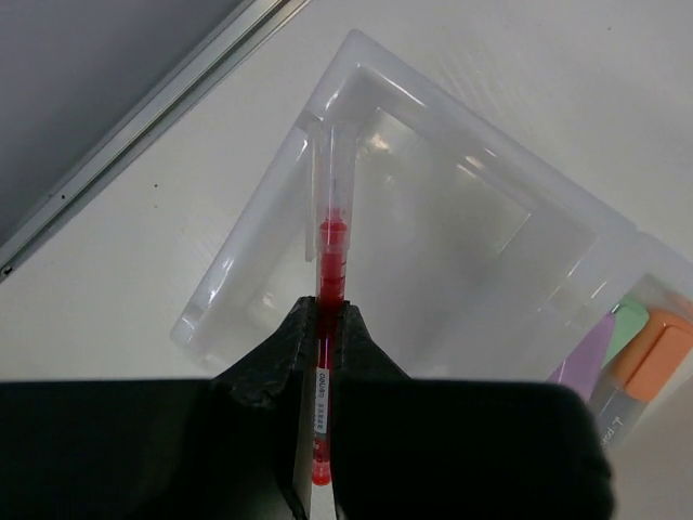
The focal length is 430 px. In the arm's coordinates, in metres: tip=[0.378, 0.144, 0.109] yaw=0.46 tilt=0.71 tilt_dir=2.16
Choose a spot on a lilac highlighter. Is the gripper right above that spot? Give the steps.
Lilac highlighter: at (578, 373)
Spot straight below the gripper: (355, 265)
Error right in the picture ≈ 0.109 m
Error up in the picture ≈ -0.043 m
Picture right, in the arm's axes = (cos(yaw), sin(yaw)) = (cos(0.46), sin(0.46)) = (0.896, 0.444)
Picture up, in the arm's axes = (-sin(yaw), cos(yaw)) = (-0.444, 0.896)
Move = error right · picture right + error up · picture up = 0.109 · (0.896, 0.444) + (-0.043) · (-0.444, 0.896) = (0.117, 0.010) m
Goal = tip + move = (0.378, 0.144) + (0.117, 0.010) = (0.495, 0.154) m
Distance to move = √(0.117² + 0.010²) = 0.117 m
Lined up (within 0.02 m)? 0.117 ≥ 0.02, so no
